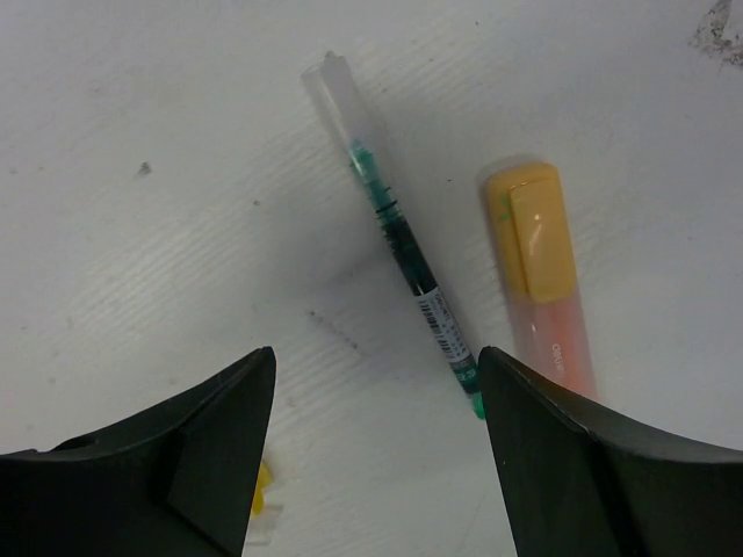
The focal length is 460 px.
**Question:** Does the end effector have to travel left to line up with the pen located at <329, 81>?
**Answer:** Yes

**Question:** Does the end effector have to travel left to line up with the orange highlighter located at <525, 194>?
**Answer:** No

**Question:** Determine if the end effector, advanced 10cm along its pointing direction, would still be short of the pen located at <329, 81>.
**Answer:** No

